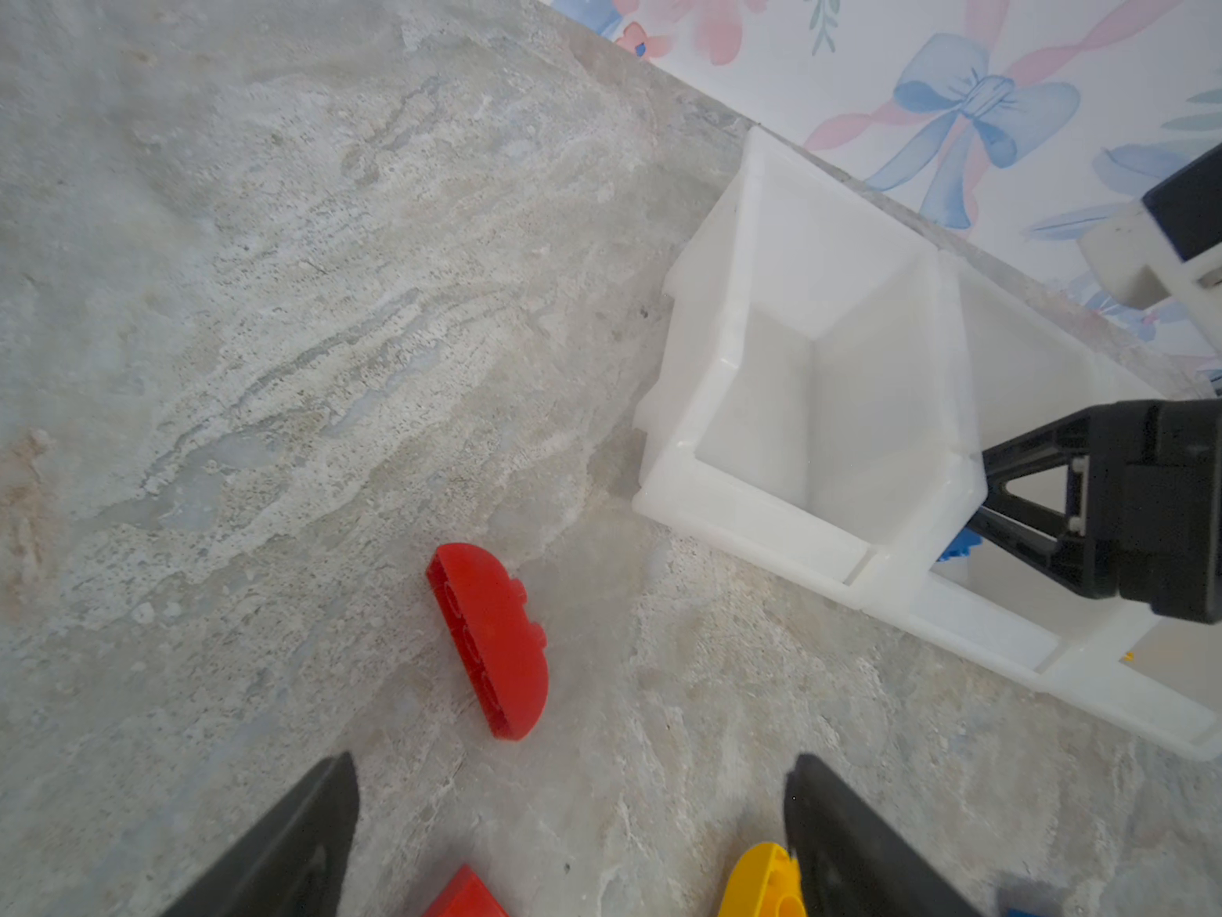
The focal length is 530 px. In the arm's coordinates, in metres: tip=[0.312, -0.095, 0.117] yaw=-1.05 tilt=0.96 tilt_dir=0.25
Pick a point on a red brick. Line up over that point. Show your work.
Red brick: at (489, 643)
Spot straight below the gripper: (457, 769)
Offset right in the picture ≈ 0.002 m
Offset up in the picture ≈ 0.035 m
Picture right, in the arm's axes = (cos(yaw), sin(yaw)) = (cos(-1.05), sin(-1.05)) = (0.498, -0.867)
Picture up, in the arm's axes = (-sin(yaw), cos(yaw)) = (0.867, 0.498)
Move = offset right × picture right + offset up × picture up = 0.002 × (0.498, -0.867) + 0.035 × (0.867, 0.498) = (0.031, 0.016) m
New position = tip + move = (0.312, -0.095) + (0.031, 0.016) = (0.343, -0.079) m
Distance to move = √(0.031² + 0.016²) = 0.035 m
Lined up to begin with (within 0.02 m)? 0.035 ≥ 0.02, so no
